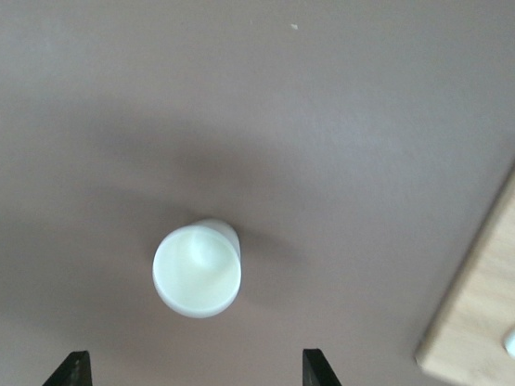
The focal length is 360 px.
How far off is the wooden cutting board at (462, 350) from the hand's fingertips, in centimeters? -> 30.8 centimeters
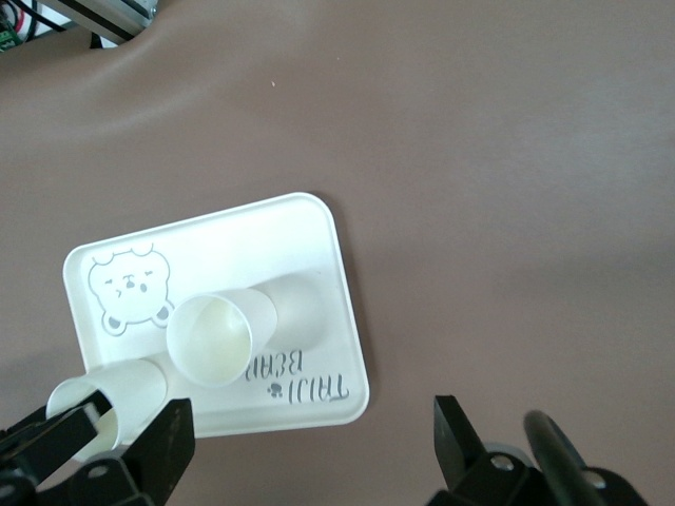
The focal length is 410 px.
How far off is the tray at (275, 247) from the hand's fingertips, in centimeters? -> 24.3 centimeters
